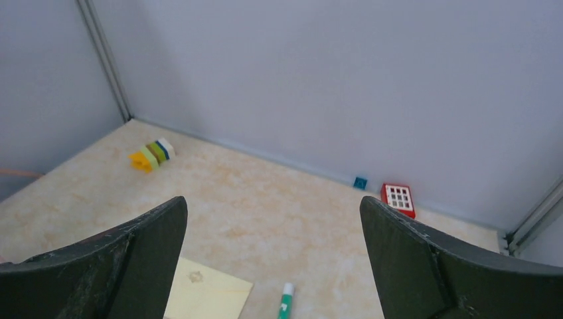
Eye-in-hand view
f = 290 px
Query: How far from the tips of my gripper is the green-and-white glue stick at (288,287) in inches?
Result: The green-and-white glue stick at (288,287) is 17.4 inches away.
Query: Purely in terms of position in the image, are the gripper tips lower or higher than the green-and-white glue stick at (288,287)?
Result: The gripper tips are higher in the image.
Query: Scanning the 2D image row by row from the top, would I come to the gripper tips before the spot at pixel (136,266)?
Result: Yes.
